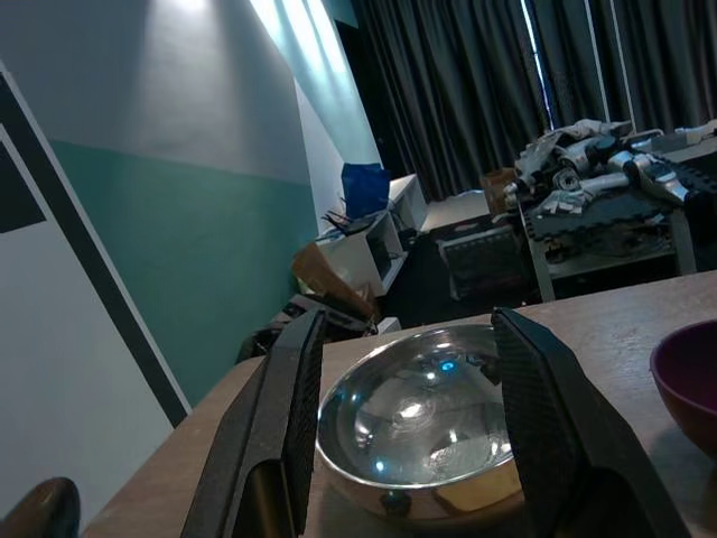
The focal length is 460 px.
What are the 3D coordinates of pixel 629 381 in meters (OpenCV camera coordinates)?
(0.197, 0.086, 0.328)

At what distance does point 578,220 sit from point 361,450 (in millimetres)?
1317

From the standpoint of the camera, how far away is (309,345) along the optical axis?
84 millimetres

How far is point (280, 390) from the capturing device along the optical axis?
73 millimetres

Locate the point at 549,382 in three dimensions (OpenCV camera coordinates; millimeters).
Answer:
(32, 20, 76)

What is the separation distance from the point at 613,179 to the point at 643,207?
0.619 ft

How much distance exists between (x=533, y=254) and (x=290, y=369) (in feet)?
5.225

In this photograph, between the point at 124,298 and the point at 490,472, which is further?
the point at 124,298

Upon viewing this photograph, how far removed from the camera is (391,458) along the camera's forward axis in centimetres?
29.7

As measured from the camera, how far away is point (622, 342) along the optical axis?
37.3cm

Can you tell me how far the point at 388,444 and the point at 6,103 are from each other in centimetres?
133.2

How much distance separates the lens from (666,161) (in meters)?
1.355

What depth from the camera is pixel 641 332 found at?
1.237 feet

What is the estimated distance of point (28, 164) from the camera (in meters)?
1.149

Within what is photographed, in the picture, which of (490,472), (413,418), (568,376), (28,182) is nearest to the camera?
(568,376)

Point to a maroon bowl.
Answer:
(687, 381)

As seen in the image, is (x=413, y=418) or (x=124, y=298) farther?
(x=124, y=298)

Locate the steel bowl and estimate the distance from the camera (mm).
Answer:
(425, 432), 306 mm

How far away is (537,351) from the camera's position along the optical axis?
8.2cm
